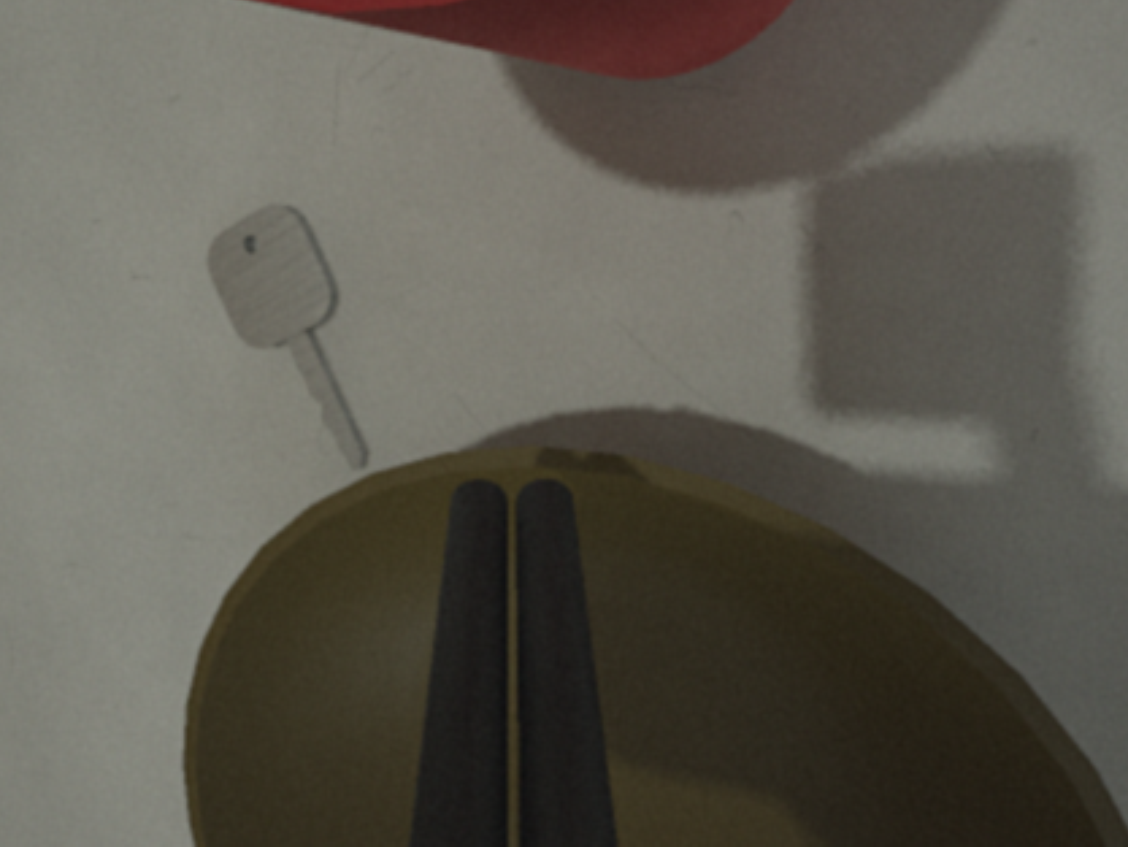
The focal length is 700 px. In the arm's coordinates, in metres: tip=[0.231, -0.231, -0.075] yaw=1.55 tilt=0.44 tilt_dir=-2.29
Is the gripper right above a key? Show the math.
Key: at (285, 304)
Going straight down, the gripper lands at: (568, 473)
Gap right in the image ≈ -0.073 m
Gap up in the image ≈ 0.019 m
Image right, in the arm's axes = (cos(yaw), sin(yaw)) = (cos(1.55), sin(1.55)) = (0.021, 1.000)
Image up, in the arm's axes = (-sin(yaw), cos(yaw)) = (-1.000, 0.021)
Move = gap right × image right + gap up × image up = -0.073 × (0.021, 1.000) + 0.019 × (-1.000, 0.021) = (-0.021, -0.073) m
Target = tip + move = (0.231, -0.231) + (-0.021, -0.073) = (0.210, -0.304) m
Length of the move = √((-0.021)² + (-0.073)²) = 0.076 m
Lined up (within 0.02 m)? 0.076 ≥ 0.02, so no
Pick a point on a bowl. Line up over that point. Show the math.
Bowl: at (688, 667)
Going straight down, the gripper lands at: (568, 473)
Gap right in the image ≈ 0.016 m
Gap up in the image ≈ -0.049 m
Image right, in the arm's axes = (cos(yaw), sin(yaw)) = (cos(1.55), sin(1.55)) = (0.021, 1.000)
Image up, in the arm's axes = (-sin(yaw), cos(yaw)) = (-1.000, 0.021)
Move = gap right × image right + gap up × image up = 0.016 × (0.021, 1.000) + (-0.049) × (-1.000, 0.021) = (0.049, 0.015) m
Target = tip + move = (0.231, -0.231) + (0.049, 0.015) = (0.280, -0.216) m
Length of the move = √(0.049² + 0.015²) = 0.051 m
Lined up to begin with (within 0.02 m)? 0.051 ≥ 0.02, so no
